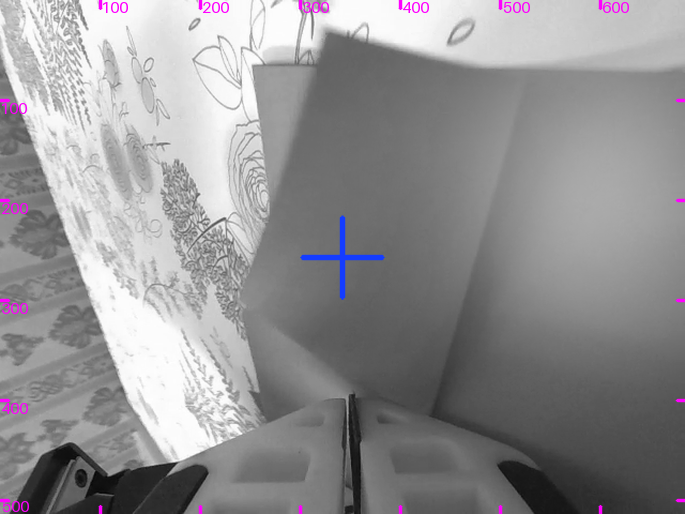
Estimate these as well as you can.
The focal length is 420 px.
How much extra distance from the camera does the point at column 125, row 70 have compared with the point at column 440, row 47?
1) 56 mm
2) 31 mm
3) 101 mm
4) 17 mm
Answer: 3
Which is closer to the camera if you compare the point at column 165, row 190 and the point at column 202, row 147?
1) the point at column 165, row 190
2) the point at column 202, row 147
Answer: 2
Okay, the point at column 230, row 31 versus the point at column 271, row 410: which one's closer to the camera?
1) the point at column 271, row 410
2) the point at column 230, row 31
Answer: 2
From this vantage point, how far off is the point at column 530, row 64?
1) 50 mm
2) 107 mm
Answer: 1
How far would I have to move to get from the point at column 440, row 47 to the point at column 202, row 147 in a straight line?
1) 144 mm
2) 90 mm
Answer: 2
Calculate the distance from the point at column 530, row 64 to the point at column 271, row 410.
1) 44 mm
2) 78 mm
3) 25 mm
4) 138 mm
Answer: 4
